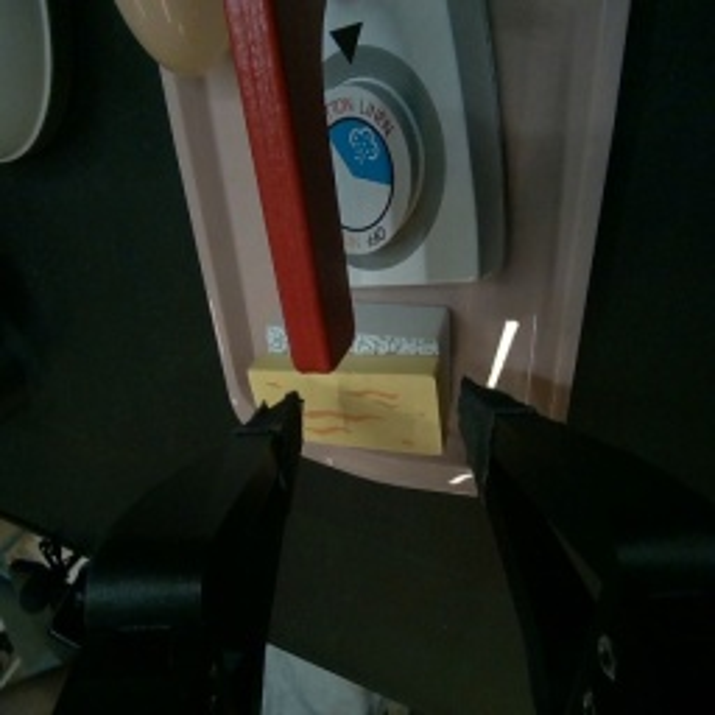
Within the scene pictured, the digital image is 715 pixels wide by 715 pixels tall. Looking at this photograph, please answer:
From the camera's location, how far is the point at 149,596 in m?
0.070

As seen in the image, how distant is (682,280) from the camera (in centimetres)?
13.6

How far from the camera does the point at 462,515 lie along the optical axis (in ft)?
0.677

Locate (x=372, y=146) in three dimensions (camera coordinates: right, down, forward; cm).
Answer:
(0.3, -4.1, 11.4)

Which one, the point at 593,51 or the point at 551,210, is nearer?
the point at 593,51

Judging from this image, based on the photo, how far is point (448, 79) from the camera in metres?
0.111

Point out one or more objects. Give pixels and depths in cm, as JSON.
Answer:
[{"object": "iron", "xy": [381, 196], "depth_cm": 11.9}]

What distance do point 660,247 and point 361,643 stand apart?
0.235 metres

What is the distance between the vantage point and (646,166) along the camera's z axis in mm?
129

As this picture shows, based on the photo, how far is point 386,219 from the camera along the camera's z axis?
4.75 inches

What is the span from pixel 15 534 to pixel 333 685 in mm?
306

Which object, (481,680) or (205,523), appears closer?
(205,523)

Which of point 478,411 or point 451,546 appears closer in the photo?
point 478,411

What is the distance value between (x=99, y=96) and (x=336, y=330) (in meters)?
0.163

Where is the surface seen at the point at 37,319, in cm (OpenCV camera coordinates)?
(-20.0, -1.7, 26.9)

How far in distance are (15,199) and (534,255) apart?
26.4 cm

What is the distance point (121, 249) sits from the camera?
8.68 inches

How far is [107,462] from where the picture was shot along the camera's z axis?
301 millimetres
